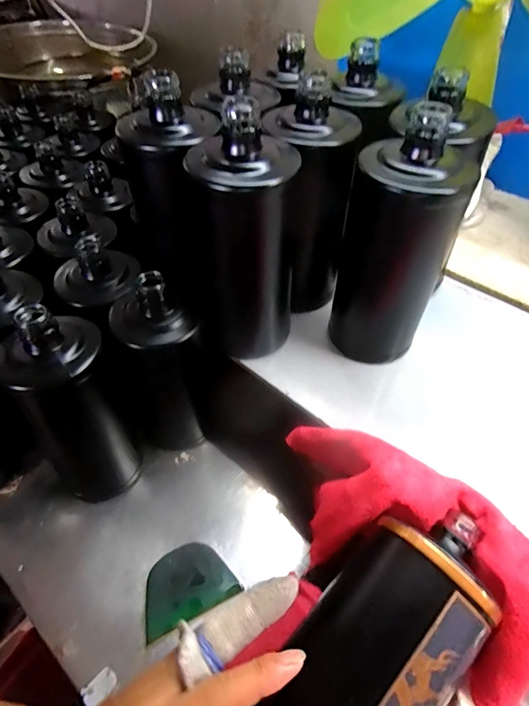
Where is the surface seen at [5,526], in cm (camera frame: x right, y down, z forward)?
(-24.2, 16.2, 37.5)

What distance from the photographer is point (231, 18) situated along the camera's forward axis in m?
0.664

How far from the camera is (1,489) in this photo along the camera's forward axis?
397 mm

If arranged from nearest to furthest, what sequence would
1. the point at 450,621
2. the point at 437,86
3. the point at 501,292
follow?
the point at 450,621 → the point at 437,86 → the point at 501,292

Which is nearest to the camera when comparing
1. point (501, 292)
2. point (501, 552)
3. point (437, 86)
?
point (501, 552)

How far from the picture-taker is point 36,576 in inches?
13.73

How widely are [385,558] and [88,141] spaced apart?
60.3cm

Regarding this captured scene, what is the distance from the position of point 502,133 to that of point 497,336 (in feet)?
0.887

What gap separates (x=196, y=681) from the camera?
191 mm

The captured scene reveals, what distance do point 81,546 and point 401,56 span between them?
55.2 centimetres

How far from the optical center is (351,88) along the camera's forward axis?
343mm

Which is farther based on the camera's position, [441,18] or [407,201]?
[441,18]

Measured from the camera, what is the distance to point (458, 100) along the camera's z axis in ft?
0.981

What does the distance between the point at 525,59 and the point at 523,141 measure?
9.9 centimetres

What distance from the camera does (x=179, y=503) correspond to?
398 mm

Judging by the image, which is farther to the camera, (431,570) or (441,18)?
(441,18)

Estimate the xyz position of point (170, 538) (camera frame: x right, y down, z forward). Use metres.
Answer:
(-0.087, 0.172, 0.372)

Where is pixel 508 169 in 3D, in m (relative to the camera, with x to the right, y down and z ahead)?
(0.323, -0.242, 0.530)

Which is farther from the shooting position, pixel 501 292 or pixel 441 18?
pixel 501 292

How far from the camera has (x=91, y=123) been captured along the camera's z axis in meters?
0.569

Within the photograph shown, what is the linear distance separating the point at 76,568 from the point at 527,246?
59.4 cm

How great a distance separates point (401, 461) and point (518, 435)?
0.150 meters

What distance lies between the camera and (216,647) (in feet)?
0.651
